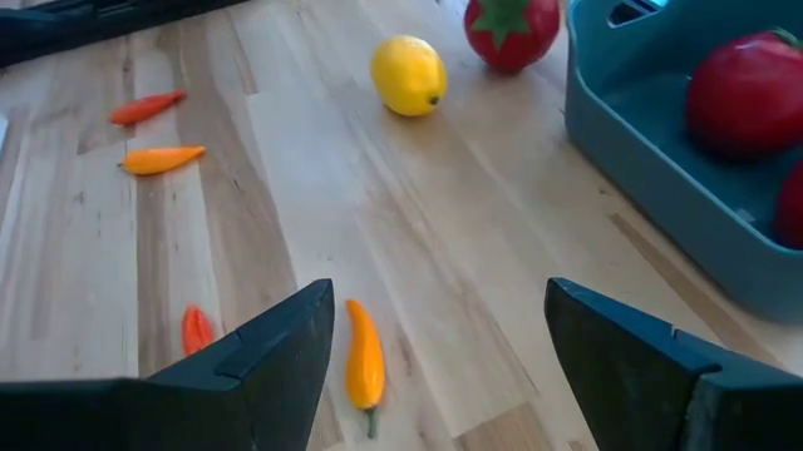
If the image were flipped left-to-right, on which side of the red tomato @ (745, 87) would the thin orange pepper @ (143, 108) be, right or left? right
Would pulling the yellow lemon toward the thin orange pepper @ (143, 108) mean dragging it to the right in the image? no
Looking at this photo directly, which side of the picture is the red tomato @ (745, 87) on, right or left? right
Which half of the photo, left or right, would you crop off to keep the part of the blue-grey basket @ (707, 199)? left
